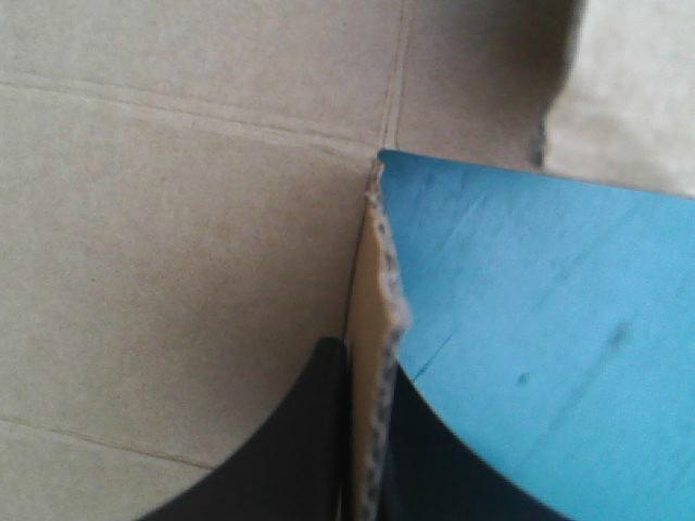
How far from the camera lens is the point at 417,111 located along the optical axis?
17.7 centimetres

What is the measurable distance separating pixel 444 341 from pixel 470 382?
0.060 feet

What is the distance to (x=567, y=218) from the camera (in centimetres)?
18.7

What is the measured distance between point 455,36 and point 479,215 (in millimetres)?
60

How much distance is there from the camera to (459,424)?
196 mm

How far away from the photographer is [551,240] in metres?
0.188

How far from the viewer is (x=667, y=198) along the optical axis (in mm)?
186

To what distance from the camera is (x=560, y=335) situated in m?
0.193

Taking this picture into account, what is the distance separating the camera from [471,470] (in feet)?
0.234

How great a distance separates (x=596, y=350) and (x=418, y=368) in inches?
2.52

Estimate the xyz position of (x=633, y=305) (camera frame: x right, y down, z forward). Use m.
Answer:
(0.102, 0.025, 0.191)

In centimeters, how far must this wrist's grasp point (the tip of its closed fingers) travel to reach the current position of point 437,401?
8.4

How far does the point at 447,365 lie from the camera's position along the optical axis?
0.193 m

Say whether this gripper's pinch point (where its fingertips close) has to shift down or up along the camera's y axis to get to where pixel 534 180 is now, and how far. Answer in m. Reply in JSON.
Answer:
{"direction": "up", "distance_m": 0.051}

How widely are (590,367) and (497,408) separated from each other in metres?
0.036

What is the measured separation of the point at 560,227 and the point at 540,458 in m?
0.086

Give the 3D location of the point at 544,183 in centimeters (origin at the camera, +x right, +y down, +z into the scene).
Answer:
(6.8, -1.8, 18.5)

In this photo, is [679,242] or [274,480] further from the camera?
[679,242]

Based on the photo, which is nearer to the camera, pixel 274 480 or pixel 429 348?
pixel 274 480

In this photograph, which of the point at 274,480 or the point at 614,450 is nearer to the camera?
the point at 274,480

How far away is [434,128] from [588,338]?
0.093 meters

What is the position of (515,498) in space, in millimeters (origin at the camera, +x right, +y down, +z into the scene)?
(20, 31, 64)

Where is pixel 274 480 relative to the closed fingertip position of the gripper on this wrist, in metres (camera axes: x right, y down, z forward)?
(-0.010, -0.001, -0.055)

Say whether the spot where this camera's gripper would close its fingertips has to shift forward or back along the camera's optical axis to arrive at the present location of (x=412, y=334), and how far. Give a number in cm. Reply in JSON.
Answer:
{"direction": "forward", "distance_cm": 6.9}

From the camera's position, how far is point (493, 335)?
0.192 metres
